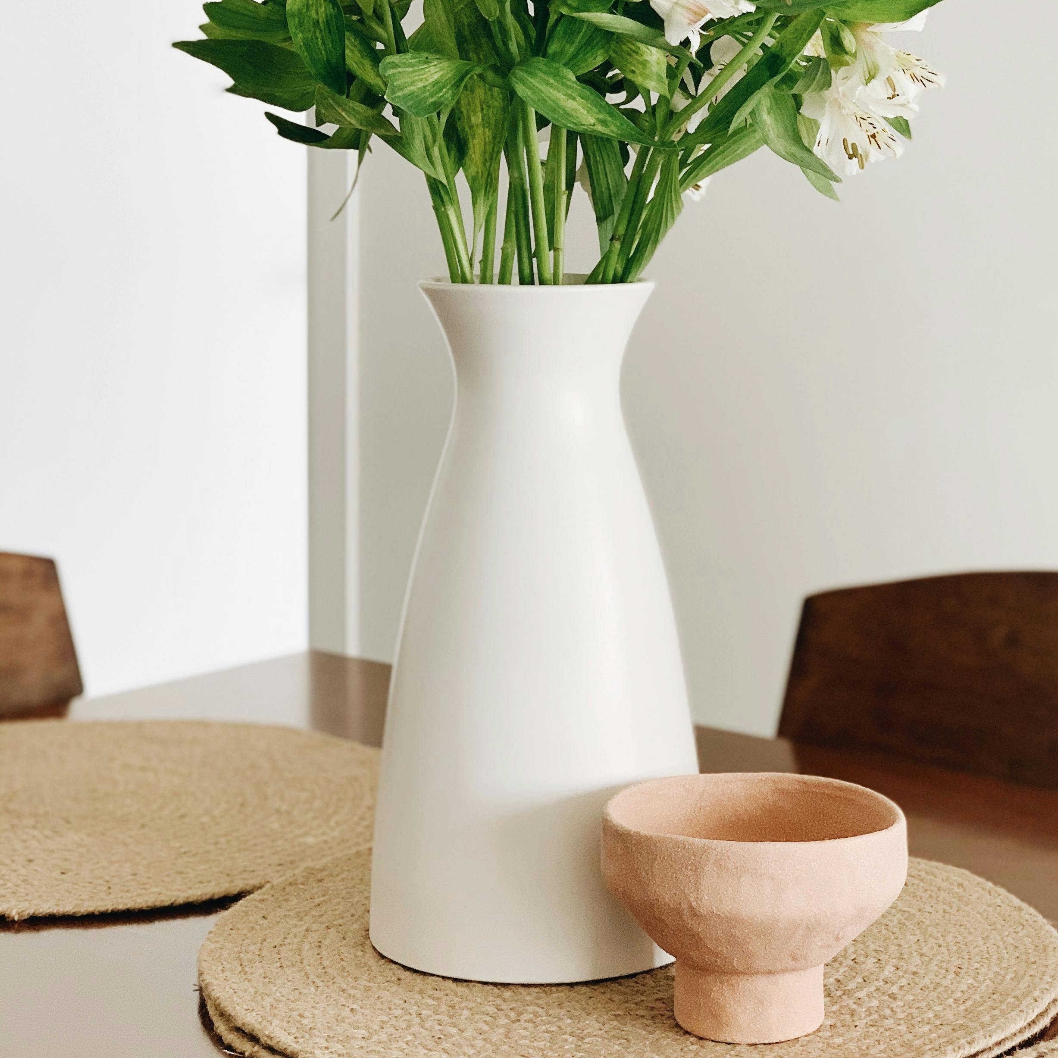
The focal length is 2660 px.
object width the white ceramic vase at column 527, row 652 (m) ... 0.121
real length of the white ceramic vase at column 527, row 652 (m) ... 0.303
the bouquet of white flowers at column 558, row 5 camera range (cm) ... 111.6
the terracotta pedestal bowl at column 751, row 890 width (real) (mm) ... 116
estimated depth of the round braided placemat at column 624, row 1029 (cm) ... 111.0
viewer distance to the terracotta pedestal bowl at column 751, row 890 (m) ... 1.043
